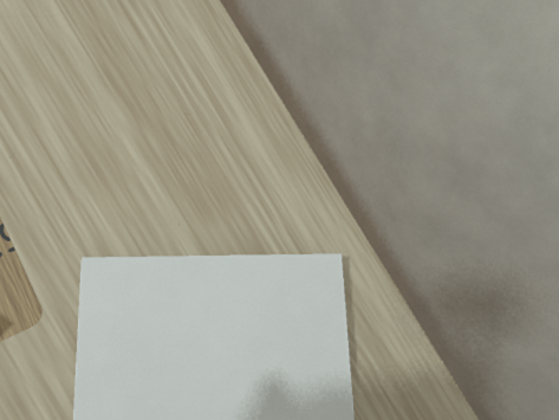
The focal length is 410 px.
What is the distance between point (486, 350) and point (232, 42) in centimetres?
44.8

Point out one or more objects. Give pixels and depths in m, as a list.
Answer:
- box [213,348]: 0.246 m

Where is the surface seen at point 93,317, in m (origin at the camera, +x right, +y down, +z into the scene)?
(-0.105, 0.061, 0.231)

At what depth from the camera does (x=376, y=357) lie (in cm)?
29.9

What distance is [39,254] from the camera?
0.248 metres

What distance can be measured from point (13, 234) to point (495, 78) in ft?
1.159

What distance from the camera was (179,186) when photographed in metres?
0.282

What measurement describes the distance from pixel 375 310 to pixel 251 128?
0.166 m

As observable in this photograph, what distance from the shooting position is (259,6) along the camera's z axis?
526mm

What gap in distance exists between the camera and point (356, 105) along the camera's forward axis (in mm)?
465

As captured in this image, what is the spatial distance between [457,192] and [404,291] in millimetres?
218

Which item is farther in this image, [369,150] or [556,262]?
[369,150]

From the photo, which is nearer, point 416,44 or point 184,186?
point 184,186

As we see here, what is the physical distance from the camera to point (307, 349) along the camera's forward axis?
0.864ft

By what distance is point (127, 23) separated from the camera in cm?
29.6

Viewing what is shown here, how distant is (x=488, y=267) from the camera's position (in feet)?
1.375

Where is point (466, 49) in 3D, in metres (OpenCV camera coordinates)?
(0.147, -0.127, 0.323)

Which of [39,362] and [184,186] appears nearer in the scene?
[39,362]
